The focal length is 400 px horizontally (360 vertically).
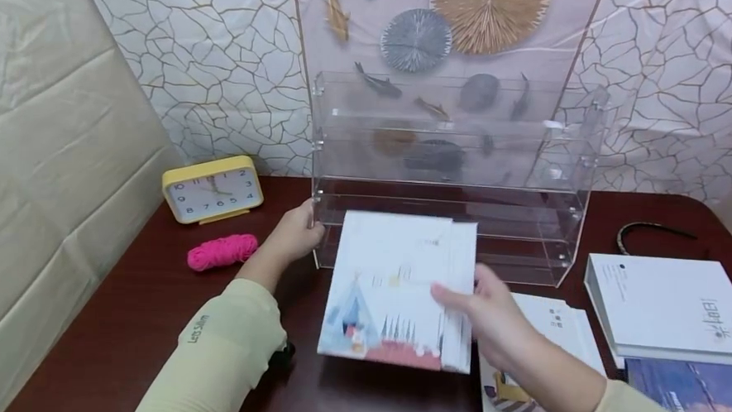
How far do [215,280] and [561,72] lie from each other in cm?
62.1

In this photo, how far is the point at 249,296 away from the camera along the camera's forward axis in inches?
17.38

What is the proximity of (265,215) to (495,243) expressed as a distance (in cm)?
40.2

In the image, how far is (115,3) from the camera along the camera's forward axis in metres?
0.530

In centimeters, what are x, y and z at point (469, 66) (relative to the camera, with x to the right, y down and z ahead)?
(15.1, -22.5, 56.3)

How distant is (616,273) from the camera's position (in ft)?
1.829

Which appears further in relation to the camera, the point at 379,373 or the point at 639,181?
the point at 639,181

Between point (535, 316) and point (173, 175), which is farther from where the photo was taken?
point (173, 175)

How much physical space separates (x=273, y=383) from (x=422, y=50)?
1.707ft

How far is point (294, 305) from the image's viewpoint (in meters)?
0.578

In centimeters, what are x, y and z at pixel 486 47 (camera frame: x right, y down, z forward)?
(16.9, -24.7, 53.8)

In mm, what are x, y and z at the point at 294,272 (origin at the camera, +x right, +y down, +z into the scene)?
(-108, 110, 620)

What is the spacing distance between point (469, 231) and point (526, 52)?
303mm

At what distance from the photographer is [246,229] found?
0.696 metres

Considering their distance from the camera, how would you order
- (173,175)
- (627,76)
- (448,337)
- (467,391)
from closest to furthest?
1. (448,337)
2. (467,391)
3. (627,76)
4. (173,175)

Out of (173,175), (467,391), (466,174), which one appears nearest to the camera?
(467,391)

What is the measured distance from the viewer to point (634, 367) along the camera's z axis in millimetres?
475

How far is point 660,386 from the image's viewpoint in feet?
1.502

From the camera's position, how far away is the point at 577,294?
57.8cm

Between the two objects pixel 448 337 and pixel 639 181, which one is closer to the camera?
pixel 448 337

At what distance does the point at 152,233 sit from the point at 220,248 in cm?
16.2

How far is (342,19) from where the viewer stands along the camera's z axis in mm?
528

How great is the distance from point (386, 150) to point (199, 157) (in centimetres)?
36.2
